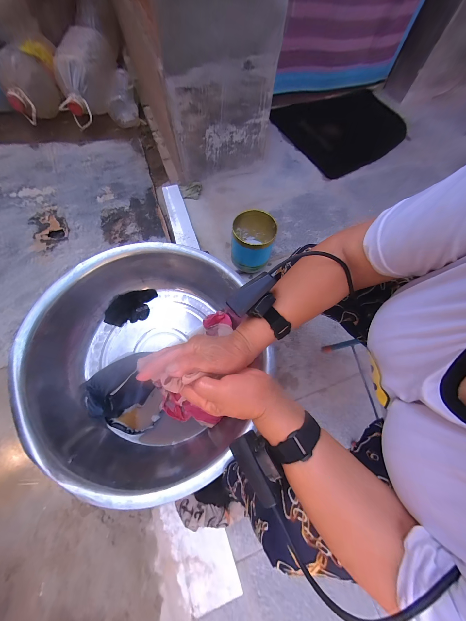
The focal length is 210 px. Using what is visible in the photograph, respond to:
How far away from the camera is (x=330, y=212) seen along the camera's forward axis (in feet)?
3.09

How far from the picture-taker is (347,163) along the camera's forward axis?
4.110 ft

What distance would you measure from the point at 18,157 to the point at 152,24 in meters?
0.92

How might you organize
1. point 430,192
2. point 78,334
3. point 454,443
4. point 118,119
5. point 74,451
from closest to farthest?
point 454,443, point 430,192, point 74,451, point 78,334, point 118,119

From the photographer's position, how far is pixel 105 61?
1009 mm

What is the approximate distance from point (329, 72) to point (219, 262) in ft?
3.82

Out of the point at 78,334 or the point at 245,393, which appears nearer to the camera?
the point at 245,393

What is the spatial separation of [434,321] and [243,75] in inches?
34.94

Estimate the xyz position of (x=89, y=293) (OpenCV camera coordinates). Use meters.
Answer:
(-0.446, -0.053, 0.653)

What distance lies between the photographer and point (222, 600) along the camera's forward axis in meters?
0.53

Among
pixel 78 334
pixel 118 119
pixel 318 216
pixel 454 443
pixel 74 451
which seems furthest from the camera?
pixel 118 119

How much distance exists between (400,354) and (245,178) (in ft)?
3.29

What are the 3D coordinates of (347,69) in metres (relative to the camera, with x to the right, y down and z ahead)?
(0.550, -1.155, 1.006)

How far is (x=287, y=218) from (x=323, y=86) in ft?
2.48

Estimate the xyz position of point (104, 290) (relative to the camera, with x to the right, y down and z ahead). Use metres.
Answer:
(-0.420, -0.066, 0.687)

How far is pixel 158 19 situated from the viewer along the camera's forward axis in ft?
1.81

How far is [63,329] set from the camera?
61.9 centimetres

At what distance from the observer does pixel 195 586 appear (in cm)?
54.1

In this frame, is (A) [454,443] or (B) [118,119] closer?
(A) [454,443]

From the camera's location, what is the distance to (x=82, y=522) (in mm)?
578

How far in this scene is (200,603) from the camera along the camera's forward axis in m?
0.53

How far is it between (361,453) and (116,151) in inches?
59.99

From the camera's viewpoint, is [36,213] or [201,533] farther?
[36,213]
